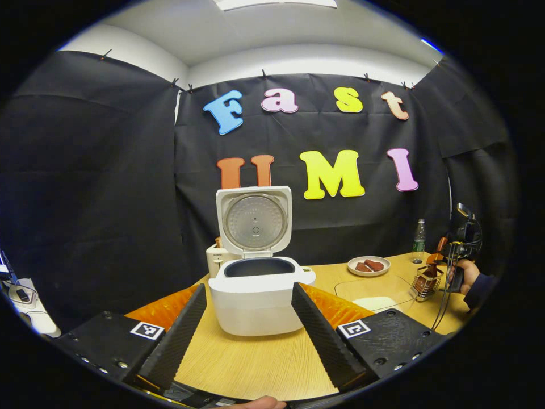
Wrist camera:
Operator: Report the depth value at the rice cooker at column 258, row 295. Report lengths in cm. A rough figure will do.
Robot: Maybe 28 cm.
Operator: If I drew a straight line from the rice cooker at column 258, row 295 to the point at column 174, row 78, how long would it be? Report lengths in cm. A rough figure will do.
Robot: roughly 150 cm
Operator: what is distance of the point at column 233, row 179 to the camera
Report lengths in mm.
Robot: Approximately 965 mm.
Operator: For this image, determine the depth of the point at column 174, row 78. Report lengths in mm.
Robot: About 846 mm from the camera.
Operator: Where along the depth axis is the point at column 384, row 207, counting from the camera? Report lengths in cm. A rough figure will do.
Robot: The depth is 88 cm.
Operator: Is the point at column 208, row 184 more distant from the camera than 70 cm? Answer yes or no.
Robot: Yes.
